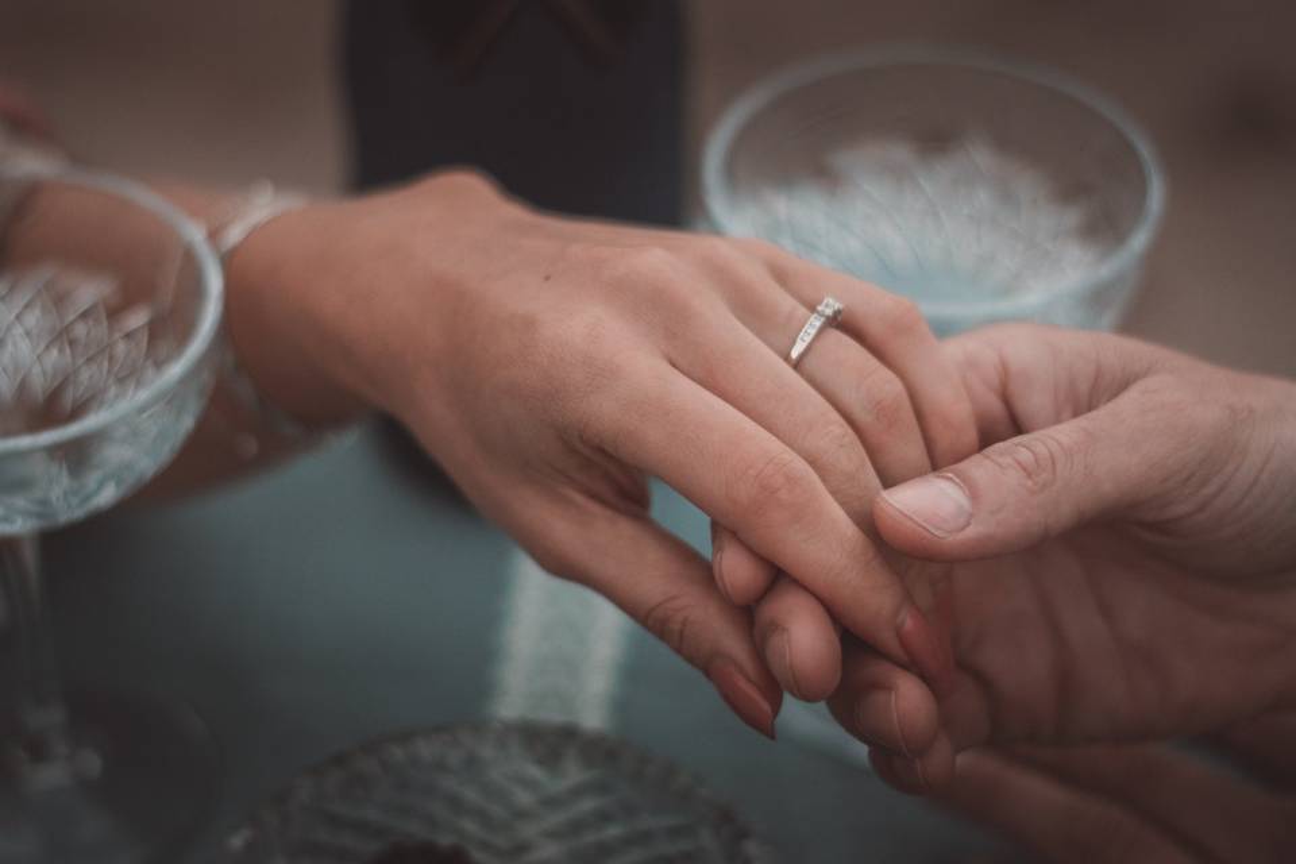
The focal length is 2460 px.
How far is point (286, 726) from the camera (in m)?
0.53
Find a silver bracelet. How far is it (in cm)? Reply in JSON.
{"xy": [232, 369], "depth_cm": 55.0}
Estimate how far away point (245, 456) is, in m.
0.58
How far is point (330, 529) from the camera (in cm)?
56.6
